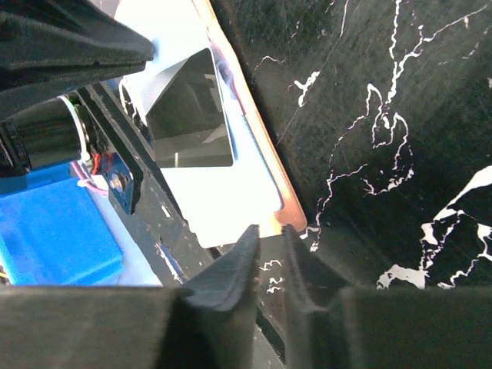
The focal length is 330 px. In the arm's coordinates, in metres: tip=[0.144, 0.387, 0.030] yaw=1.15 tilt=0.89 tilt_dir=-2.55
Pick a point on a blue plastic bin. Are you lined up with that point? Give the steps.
Blue plastic bin: pixel (54, 242)
Where the gripper would land if it went straight down: (285, 221)
Gap right in the picture ≈ -0.321 m
Gap up in the picture ≈ -0.146 m
Picture right, in the arm's axes = (cos(yaw), sin(yaw)) = (cos(1.15), sin(1.15)) = (0.408, 0.913)
Picture up, in the arm's axes = (-sin(yaw), cos(yaw)) = (-0.913, 0.408)
Move = gap right · picture right + gap up · picture up = -0.321 · (0.408, 0.913) + (-0.146) · (-0.913, 0.408) = (0.002, -0.353) m
Goal = tip + move = (0.144, 0.387) + (0.002, -0.353) = (0.146, 0.034) m
Length of the move = √(0.002² + (-0.353)²) = 0.353 m
Lined up (within 0.02 m)? 0.353 ≥ 0.02, so no
